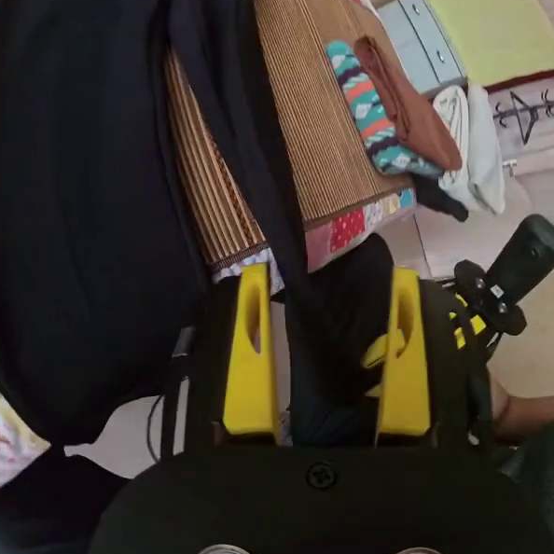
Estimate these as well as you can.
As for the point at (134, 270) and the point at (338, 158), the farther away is the point at (338, 158).
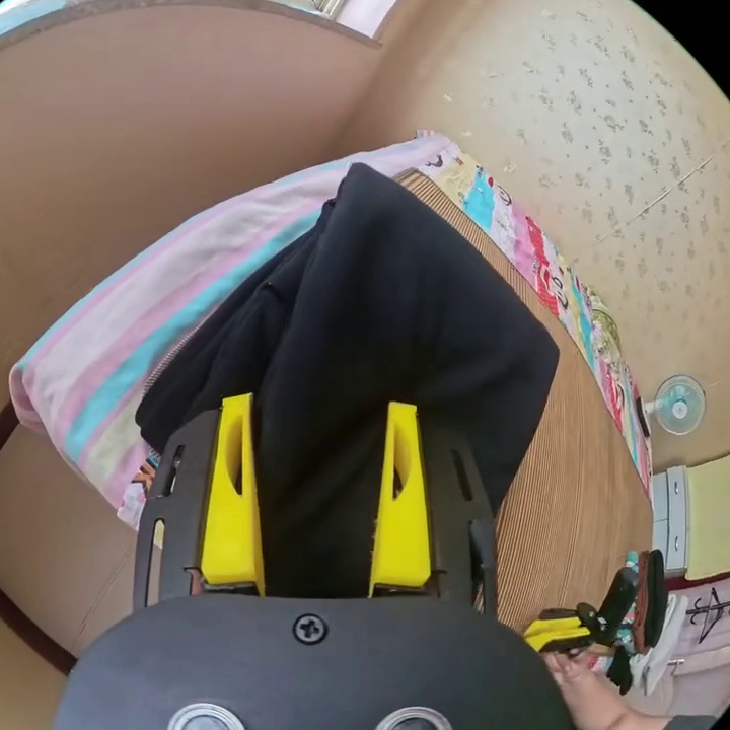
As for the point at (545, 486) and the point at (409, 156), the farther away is the point at (409, 156).
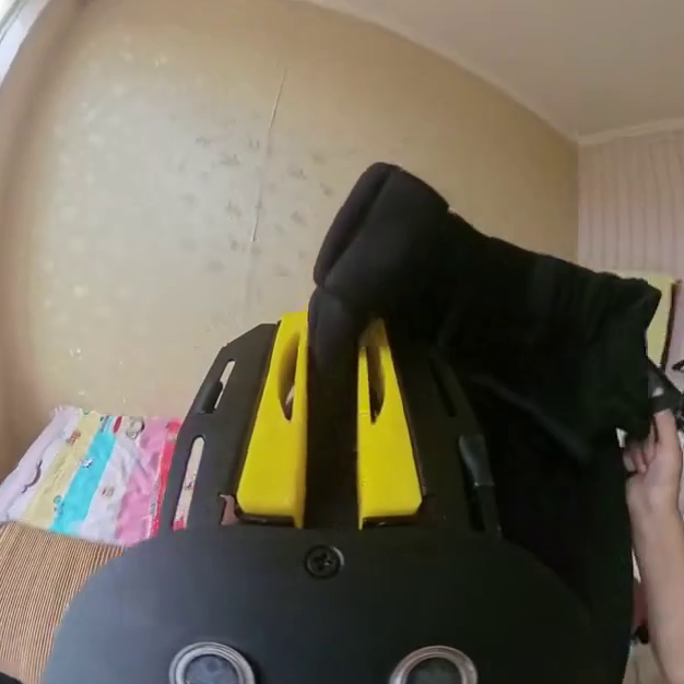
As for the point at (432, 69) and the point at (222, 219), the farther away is the point at (432, 69).
